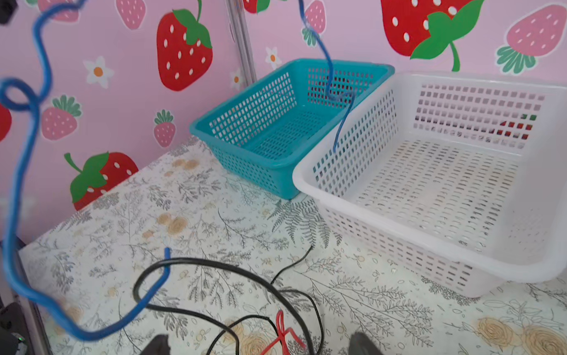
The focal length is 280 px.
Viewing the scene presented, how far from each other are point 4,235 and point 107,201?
21.2 centimetres

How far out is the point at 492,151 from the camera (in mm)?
491

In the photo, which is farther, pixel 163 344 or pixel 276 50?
pixel 276 50

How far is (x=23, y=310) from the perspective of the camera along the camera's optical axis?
1.285ft

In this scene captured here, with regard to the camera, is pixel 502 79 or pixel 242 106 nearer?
pixel 502 79

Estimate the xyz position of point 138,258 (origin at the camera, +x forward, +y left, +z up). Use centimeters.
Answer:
(43.9, 24.3, -12.7)

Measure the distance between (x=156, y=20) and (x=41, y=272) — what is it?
559 millimetres

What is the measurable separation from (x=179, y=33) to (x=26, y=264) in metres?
0.585

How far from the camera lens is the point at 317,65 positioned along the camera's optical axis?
0.679m

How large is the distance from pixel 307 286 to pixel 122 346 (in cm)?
25.0

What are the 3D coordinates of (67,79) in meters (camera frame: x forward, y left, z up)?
(0.548, 0.447, 0.190)

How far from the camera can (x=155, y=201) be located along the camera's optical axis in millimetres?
550

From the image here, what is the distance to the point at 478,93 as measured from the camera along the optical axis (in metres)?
0.483

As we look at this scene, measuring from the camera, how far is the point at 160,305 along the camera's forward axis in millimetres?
371

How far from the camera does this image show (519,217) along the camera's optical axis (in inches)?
14.80

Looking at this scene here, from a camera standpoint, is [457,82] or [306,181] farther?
[457,82]

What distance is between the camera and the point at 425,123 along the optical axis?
547 mm
